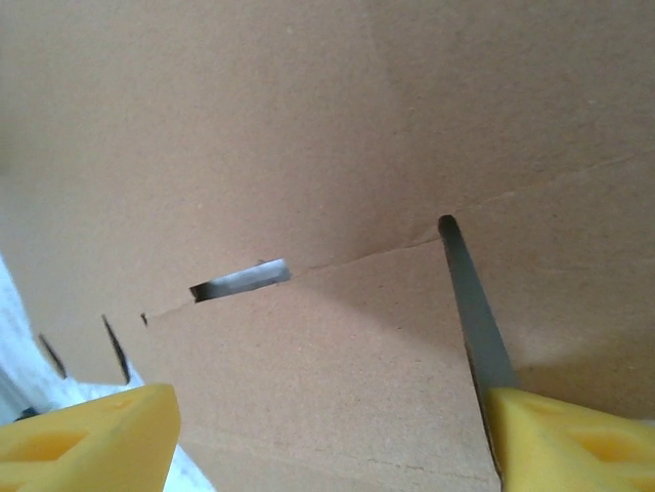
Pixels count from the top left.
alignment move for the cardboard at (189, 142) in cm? 5.0 to the left and 4.7 up
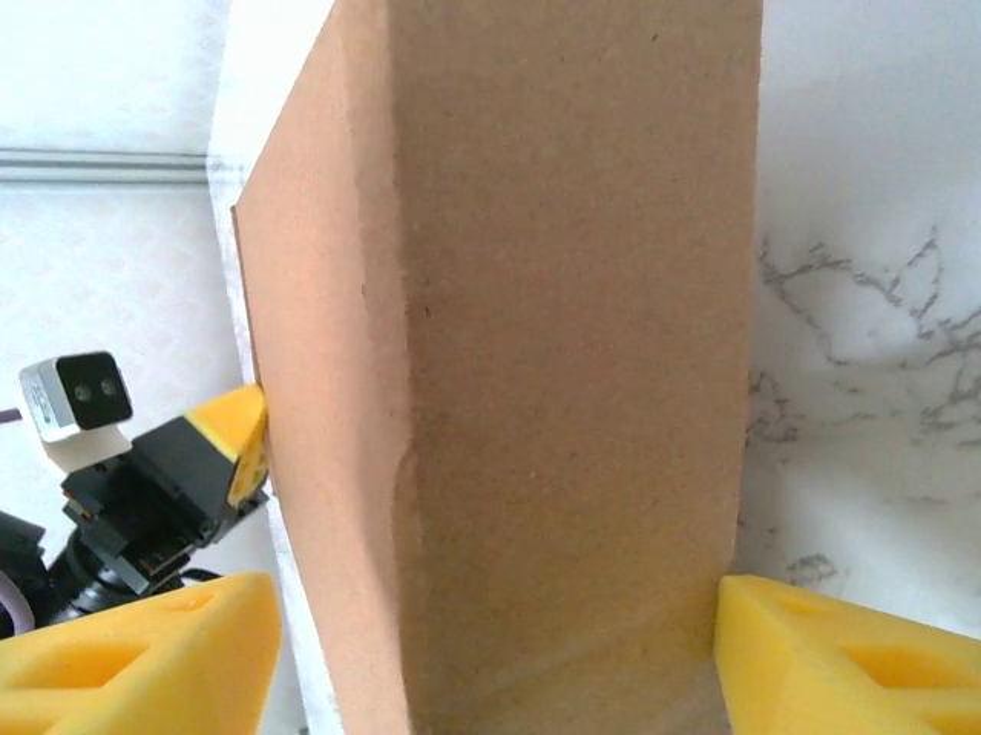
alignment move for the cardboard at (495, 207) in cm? 0.0 to the right and 6.0 up
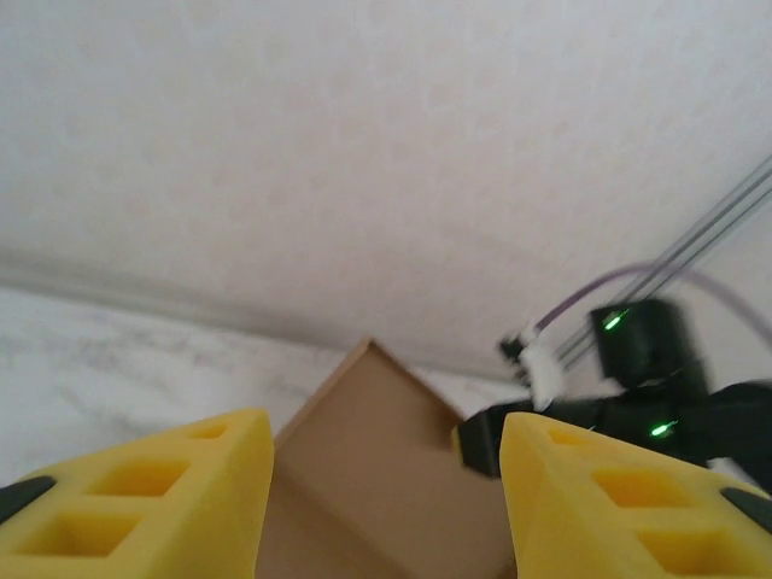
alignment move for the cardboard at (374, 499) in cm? 1.4 to the left and 30.4 down
